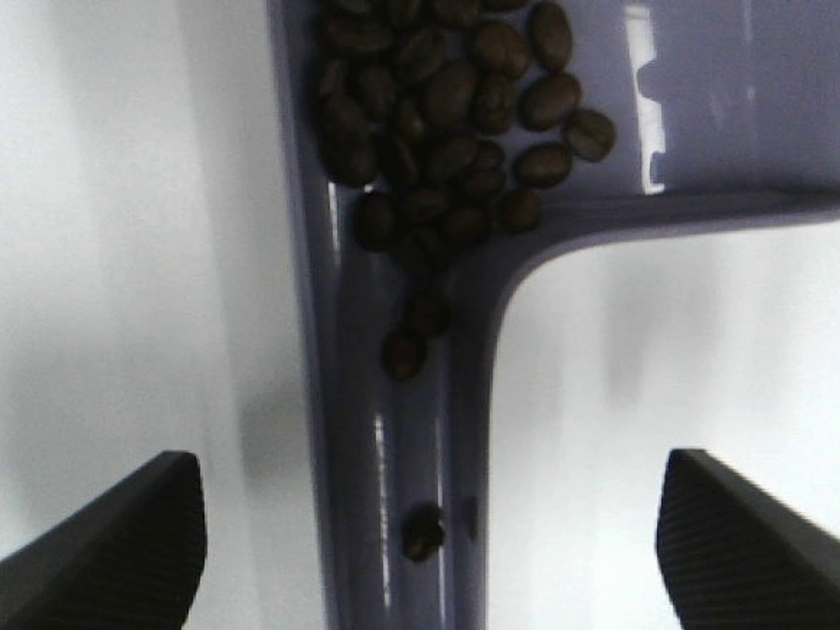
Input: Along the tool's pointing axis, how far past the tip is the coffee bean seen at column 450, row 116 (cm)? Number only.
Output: 3.8
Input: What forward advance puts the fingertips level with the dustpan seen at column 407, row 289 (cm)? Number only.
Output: 3.6
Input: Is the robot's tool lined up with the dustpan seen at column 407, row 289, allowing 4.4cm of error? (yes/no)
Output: Yes
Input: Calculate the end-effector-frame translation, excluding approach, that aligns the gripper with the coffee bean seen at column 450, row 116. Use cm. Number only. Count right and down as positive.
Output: [0.4, -6.0]
